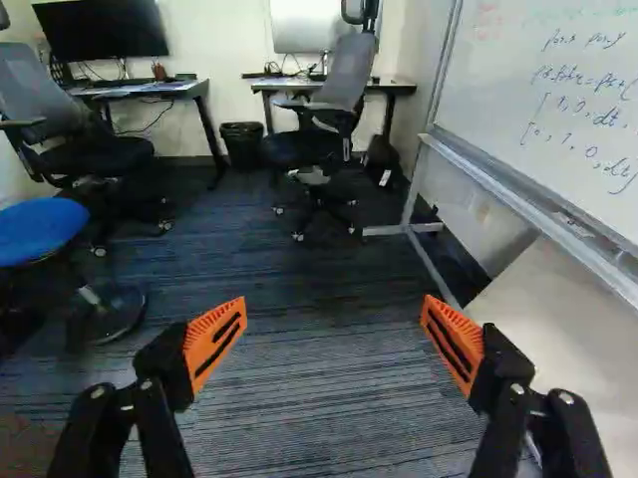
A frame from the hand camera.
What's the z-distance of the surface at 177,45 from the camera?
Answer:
1835 mm
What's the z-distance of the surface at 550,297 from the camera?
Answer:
772 mm
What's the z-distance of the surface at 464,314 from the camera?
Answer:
1140 mm
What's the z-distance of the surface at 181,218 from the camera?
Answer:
1734 mm
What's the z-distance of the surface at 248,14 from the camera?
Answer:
1752 mm
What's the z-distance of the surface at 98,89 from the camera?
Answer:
1631 mm
